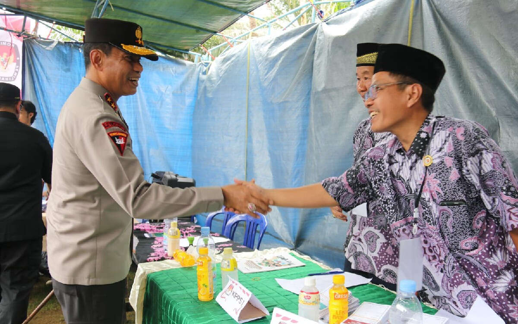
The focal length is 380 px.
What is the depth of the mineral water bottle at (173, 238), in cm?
265.6
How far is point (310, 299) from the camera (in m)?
1.427
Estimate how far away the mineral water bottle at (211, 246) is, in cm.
225.0
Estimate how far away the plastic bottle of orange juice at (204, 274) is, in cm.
174.6
